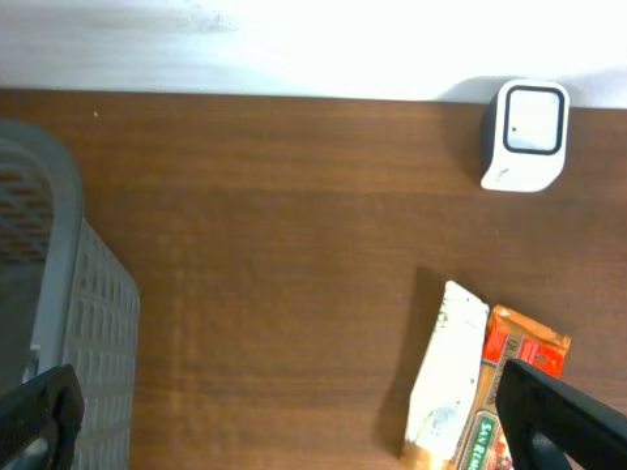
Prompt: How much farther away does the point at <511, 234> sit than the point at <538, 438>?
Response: Around 50.0cm.

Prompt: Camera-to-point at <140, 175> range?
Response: Around 58.5cm.

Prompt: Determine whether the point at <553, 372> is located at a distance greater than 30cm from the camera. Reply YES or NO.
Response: YES.

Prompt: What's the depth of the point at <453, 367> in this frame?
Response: Around 48.4cm.

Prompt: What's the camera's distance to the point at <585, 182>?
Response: Around 61.0cm.

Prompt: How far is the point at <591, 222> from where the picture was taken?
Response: Around 59.0cm.

